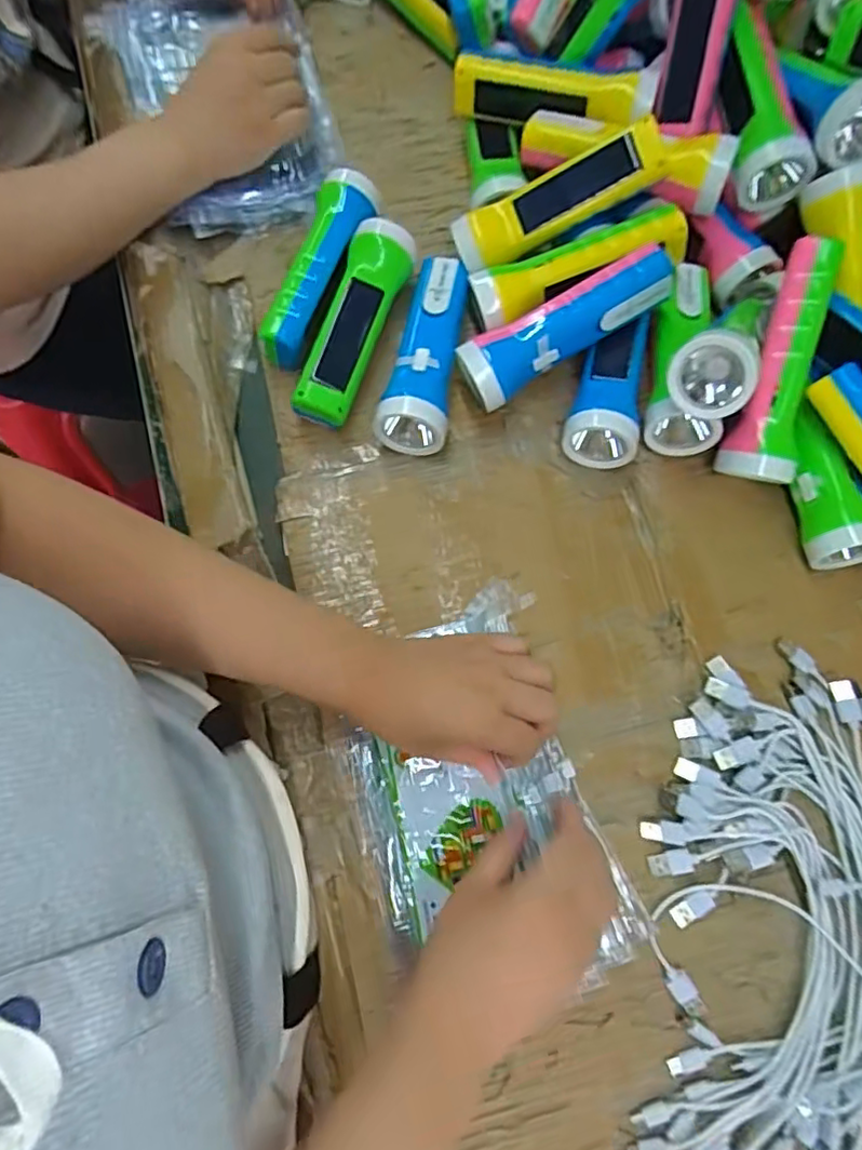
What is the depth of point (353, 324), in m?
0.483
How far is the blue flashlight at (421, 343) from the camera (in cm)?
49.9
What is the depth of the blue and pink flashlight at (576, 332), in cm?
47.7
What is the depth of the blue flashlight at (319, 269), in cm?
52.4
